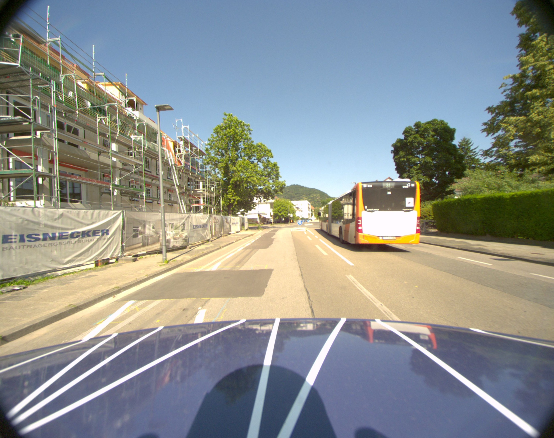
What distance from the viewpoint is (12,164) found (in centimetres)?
940

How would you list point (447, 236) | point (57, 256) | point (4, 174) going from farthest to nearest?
point (447, 236) → point (4, 174) → point (57, 256)

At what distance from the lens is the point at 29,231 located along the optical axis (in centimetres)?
501

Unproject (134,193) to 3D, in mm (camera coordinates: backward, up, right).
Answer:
(-13135, 1873, -9718)

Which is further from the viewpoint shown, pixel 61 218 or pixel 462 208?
pixel 462 208

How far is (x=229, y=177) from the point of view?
2971 cm

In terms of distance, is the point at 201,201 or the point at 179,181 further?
the point at 201,201

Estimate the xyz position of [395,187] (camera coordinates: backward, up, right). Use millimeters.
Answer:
(-7453, 1298, 4499)

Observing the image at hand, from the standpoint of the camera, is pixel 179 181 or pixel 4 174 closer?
pixel 4 174

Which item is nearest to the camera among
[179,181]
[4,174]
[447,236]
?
[4,174]

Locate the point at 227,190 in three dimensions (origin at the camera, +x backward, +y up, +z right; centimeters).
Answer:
(-3201, 499, -831)

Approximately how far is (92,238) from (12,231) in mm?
1831

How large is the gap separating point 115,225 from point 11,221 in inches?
102

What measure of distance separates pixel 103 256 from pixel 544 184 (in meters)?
22.2

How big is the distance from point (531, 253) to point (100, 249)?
15750mm

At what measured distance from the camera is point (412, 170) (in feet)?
74.0

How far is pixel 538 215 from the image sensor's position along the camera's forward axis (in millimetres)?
8240

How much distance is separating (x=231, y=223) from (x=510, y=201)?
793 inches

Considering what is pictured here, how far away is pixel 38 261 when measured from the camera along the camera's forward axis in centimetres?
522

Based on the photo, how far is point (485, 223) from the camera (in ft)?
34.4

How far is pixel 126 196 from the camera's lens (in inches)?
578

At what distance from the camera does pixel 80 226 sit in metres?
6.15

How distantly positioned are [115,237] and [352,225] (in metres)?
9.53
